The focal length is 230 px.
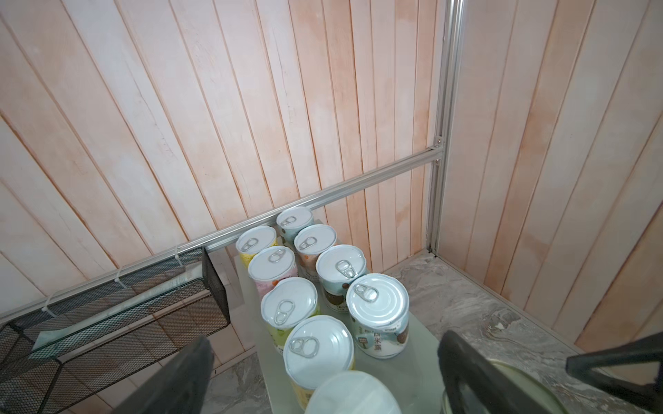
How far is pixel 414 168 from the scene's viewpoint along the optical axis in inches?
30.86

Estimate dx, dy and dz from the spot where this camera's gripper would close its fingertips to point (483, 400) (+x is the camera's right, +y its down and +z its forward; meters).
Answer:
(0.048, 0.001, -0.026)

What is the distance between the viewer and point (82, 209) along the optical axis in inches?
17.14

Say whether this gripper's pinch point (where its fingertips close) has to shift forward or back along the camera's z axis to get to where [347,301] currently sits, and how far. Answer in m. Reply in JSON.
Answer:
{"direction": "forward", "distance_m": 0.195}

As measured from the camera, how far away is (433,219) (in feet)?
2.931

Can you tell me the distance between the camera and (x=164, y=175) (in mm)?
479

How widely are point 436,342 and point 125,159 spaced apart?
596mm

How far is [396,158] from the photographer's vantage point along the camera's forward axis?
28.79 inches

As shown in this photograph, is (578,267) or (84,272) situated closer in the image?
(84,272)

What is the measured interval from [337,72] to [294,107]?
0.131 metres

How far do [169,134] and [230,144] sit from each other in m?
0.113

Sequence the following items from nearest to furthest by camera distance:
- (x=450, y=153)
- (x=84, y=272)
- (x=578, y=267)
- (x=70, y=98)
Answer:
(x=70, y=98) < (x=84, y=272) < (x=578, y=267) < (x=450, y=153)

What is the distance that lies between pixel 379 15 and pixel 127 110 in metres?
0.563

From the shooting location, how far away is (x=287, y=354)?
0.817 ft

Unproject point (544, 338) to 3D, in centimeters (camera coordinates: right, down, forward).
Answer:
(56.9, 30.2, 59.9)

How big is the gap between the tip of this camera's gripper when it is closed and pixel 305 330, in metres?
0.191

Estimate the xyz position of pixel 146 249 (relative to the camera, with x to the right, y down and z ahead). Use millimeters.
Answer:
(-390, 72, 509)

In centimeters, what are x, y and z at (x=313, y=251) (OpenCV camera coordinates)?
(-2.0, 5.8, 38.1)

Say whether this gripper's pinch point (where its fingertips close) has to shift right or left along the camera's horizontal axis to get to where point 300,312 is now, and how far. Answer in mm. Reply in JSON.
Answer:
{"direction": "left", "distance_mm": 30}

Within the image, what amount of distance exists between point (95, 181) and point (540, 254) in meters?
1.044

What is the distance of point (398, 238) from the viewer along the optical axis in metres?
0.878

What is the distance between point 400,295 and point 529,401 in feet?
0.767

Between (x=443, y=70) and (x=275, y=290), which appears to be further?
(x=443, y=70)

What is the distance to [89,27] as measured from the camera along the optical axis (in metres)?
0.364

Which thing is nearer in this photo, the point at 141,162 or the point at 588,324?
the point at 141,162

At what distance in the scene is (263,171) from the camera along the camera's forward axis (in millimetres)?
568

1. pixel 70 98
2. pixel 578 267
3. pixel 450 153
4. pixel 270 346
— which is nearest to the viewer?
pixel 270 346
